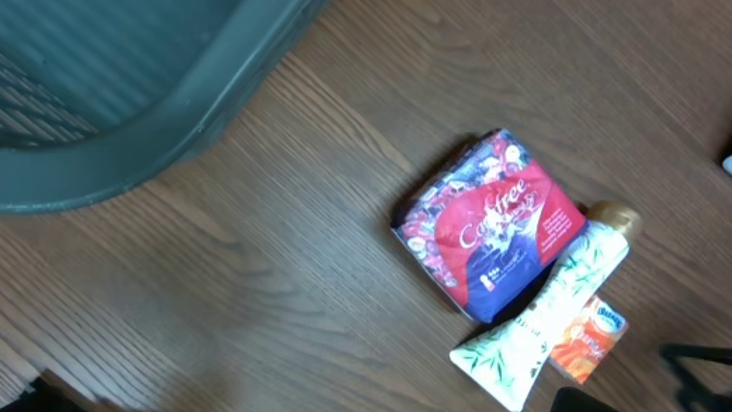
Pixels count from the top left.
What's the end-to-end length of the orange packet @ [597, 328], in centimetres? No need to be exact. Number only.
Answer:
8
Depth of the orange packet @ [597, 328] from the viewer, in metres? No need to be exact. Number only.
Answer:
0.42
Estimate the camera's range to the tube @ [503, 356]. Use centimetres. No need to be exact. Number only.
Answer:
40
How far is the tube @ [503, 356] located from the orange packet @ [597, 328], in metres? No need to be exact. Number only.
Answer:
0.10
